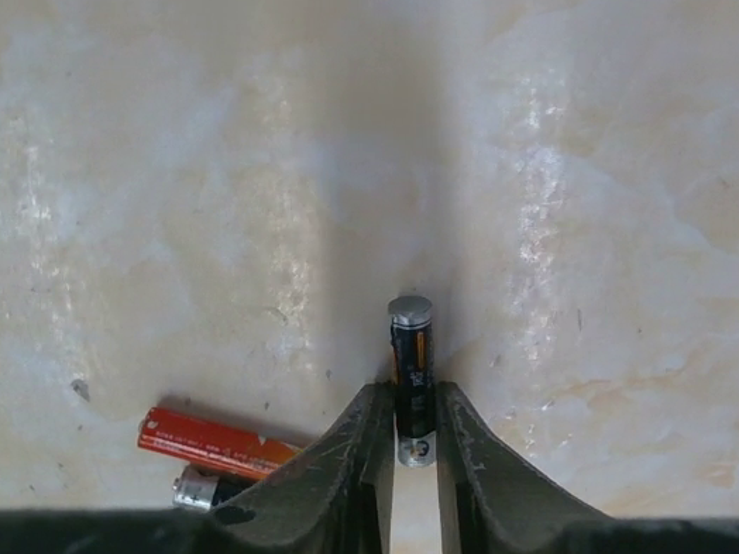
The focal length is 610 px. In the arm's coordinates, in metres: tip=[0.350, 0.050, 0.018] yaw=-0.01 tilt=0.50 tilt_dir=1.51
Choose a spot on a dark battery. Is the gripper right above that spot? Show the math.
Dark battery: pixel (408, 309)
Where the gripper would land: (411, 394)
Gap right in the image ≈ 0.000 m
Gap up in the image ≈ 0.024 m
Image right, in the arm's axes = (cos(yaw), sin(yaw)) = (cos(-0.01), sin(-0.01)) = (1.000, -0.010)
Image up, in the arm's axes = (-sin(yaw), cos(yaw)) = (0.010, 1.000)
Move = gap right × image right + gap up × image up = 0.000 × (1.000, -0.010) + 0.024 × (0.010, 1.000) = (0.000, 0.024) m
Target = tip + move = (0.350, 0.050) + (0.000, 0.024) = (0.350, 0.074) m
Distance to move = √(0.000² + 0.024²) = 0.024 m
Lined up (within 0.02 m)? 0.024 ≥ 0.02, so no
